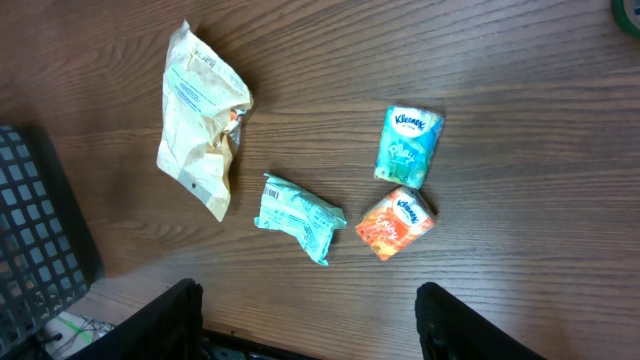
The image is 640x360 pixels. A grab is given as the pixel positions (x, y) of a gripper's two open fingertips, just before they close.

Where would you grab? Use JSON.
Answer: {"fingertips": [[286, 235], [320, 187]]}

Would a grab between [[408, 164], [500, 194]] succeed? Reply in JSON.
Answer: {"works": false, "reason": "finger_hits_object"}

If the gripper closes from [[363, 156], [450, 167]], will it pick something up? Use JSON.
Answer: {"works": true}

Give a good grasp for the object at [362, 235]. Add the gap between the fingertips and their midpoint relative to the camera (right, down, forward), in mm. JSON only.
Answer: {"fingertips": [[367, 160], [435, 185]], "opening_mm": 75, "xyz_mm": [87, -6, 340]}

